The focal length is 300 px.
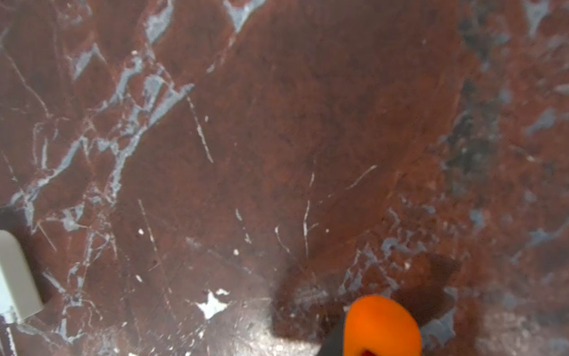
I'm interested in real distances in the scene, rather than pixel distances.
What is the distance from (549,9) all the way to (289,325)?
0.109 m

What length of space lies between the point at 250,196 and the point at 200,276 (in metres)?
0.036

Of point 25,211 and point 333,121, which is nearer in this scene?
point 333,121

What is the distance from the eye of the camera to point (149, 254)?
0.122m

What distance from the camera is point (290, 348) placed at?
103 mm

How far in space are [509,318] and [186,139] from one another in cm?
11.1

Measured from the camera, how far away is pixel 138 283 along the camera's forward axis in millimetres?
126

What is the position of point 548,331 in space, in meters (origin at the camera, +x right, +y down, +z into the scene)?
(0.072, 0.039, 0.072)

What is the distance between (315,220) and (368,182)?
2.0 centimetres

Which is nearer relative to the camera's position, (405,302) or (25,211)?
(405,302)

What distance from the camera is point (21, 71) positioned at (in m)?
0.133

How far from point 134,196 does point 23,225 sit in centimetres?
6.6

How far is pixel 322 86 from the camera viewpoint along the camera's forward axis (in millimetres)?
89

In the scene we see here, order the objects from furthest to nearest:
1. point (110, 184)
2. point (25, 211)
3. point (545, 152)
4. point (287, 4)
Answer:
point (25, 211), point (110, 184), point (287, 4), point (545, 152)

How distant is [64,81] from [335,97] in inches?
4.02

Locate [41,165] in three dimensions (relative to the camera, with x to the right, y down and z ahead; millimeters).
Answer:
(-97, -4, 137)

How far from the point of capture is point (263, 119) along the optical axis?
0.097 meters

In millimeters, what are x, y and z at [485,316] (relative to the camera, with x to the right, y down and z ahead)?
(57, 37, 78)

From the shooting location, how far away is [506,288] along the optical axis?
0.075m

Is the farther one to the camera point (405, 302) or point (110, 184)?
point (110, 184)

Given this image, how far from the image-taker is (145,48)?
11.0cm

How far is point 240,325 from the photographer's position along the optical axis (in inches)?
4.33

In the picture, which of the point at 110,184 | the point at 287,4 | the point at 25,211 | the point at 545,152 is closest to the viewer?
the point at 545,152
